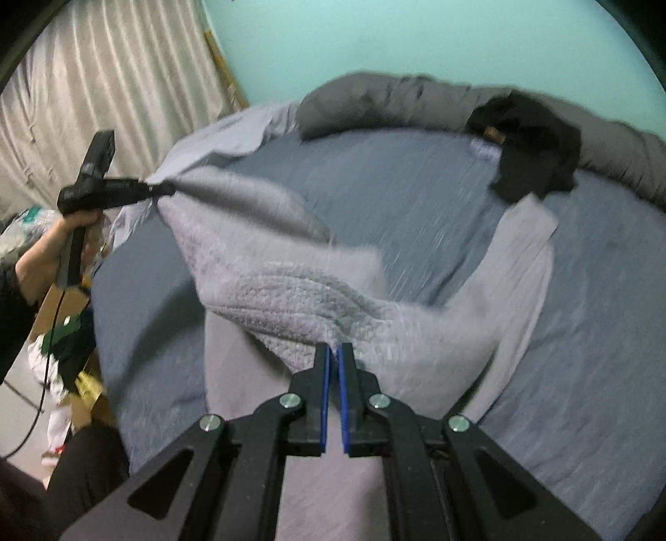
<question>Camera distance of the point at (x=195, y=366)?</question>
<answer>303mm</answer>
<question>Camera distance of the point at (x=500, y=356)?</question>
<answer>200mm</answer>
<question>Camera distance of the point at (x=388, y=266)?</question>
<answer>338mm</answer>
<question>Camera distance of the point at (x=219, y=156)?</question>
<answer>903mm</answer>
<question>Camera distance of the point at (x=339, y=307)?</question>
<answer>147mm</answer>
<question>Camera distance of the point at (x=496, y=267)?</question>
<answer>265mm</answer>
